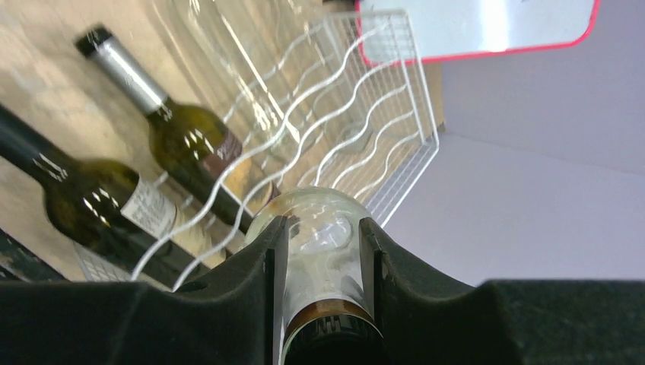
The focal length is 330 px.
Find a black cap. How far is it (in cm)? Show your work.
Location: (88, 42)
Endpoints: (79, 51), (106, 27)
Size in pixels = sqrt((106 - 79)^2 + (51 - 27)^2) = 36 px
Actual size ≈ 2.7 cm
Distance from the camera = focal length * actual size / size in pixels = 330 * 2.7 / 36 = 24.8 cm
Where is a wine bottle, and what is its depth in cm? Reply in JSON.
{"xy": [195, 147], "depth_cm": 30.0}
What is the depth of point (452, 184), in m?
0.675
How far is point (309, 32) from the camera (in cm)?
42.9
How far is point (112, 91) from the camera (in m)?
0.300
